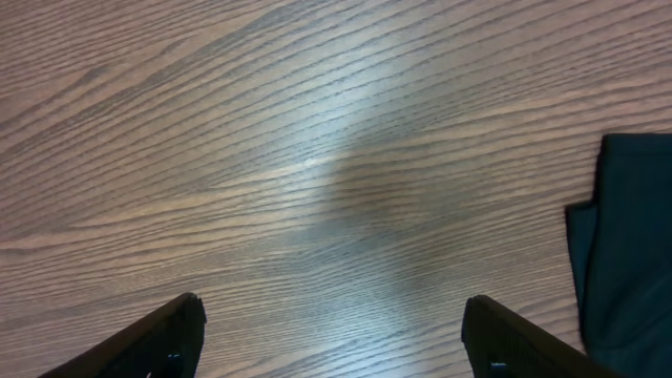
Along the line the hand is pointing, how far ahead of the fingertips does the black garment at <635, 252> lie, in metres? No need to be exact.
The black garment at <635, 252>: 0.15 metres.
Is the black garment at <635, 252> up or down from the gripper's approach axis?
You'd move down.
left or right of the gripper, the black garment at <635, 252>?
Pretty sure it's right.
